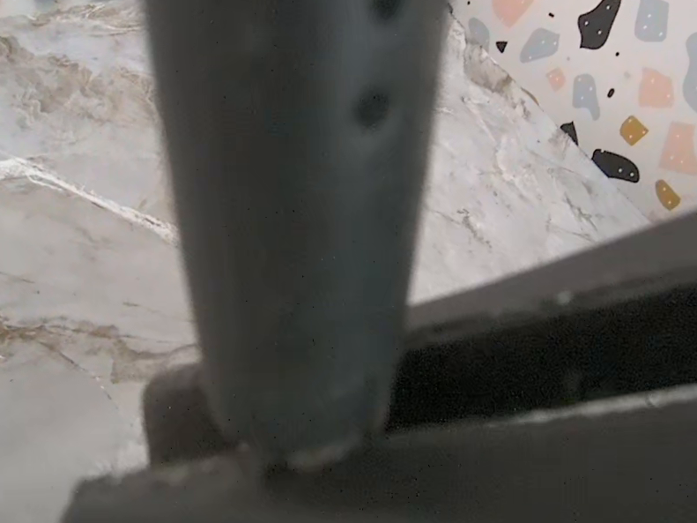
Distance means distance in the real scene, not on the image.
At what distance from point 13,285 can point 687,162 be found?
1.773 ft

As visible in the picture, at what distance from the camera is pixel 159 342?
0.967 ft

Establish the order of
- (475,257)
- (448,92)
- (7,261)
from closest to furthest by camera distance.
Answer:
1. (7,261)
2. (475,257)
3. (448,92)

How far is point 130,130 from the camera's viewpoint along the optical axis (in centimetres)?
36.9

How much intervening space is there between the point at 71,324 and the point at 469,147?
1.057 ft

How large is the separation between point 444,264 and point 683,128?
28.8 cm

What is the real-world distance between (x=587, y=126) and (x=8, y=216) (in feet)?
1.690

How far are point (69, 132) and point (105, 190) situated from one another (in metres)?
0.045

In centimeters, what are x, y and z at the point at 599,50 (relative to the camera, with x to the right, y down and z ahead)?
(22.1, -17.1, 58.5)

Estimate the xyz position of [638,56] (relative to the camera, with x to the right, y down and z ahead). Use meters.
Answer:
(0.246, -0.159, 0.565)

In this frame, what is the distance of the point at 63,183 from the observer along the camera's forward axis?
1.080 feet

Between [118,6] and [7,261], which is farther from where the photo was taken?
[118,6]

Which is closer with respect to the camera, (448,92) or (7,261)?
(7,261)

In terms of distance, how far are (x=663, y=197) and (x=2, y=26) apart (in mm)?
548

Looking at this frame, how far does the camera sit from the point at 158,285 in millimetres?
314

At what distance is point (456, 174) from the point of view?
459mm

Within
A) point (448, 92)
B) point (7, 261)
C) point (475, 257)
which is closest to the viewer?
point (7, 261)

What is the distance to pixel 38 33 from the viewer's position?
1.273 feet

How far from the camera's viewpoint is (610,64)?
0.582m

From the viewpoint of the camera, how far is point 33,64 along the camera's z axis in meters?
0.371

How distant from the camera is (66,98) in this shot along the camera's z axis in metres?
0.366

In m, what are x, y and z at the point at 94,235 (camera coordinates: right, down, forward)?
(-0.139, -0.012, 0.317)
